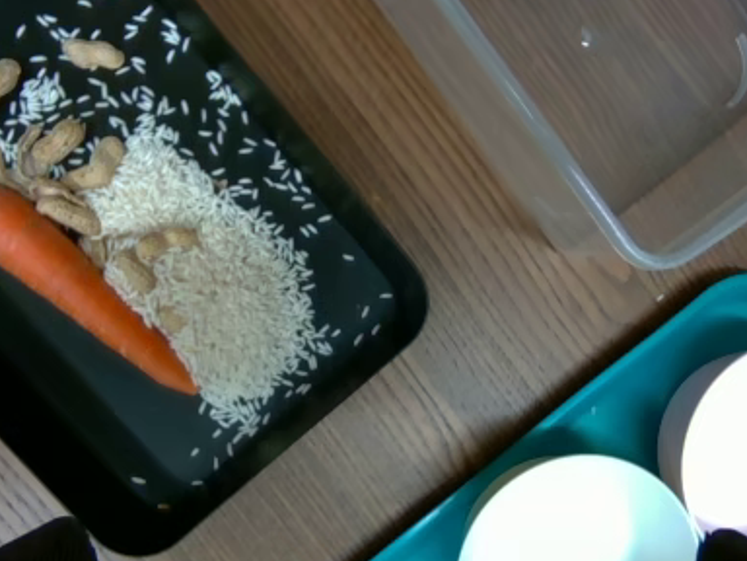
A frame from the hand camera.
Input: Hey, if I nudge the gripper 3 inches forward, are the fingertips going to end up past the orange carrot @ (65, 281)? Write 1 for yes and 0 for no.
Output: 0
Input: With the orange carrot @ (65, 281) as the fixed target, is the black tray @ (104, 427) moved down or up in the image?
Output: Up.
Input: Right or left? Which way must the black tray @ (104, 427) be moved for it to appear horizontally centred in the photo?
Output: Right.
